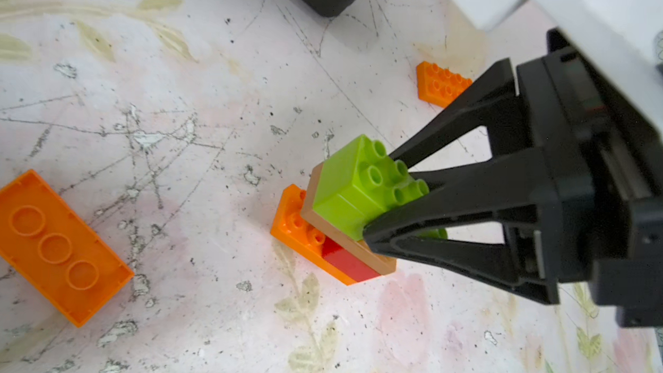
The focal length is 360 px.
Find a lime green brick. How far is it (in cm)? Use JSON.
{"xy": [349, 194], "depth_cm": 16.0}
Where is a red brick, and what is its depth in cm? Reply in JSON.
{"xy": [347, 262], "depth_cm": 20.4}
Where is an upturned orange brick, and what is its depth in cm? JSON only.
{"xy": [45, 246], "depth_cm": 15.8}
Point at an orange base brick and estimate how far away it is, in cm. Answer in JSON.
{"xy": [293, 220], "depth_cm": 19.6}
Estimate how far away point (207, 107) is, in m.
0.22
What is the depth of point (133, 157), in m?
0.20
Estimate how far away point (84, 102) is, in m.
0.19
